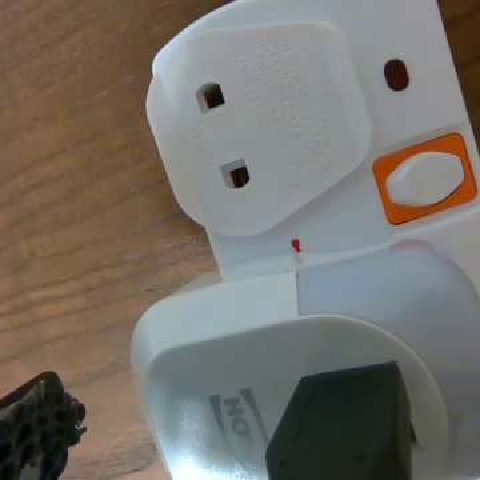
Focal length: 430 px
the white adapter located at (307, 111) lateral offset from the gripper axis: right by 12 millimeters
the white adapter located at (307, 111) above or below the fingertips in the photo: above
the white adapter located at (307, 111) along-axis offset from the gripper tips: 25 millimeters
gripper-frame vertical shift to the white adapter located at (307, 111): up by 57 millimeters
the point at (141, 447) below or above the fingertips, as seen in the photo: below
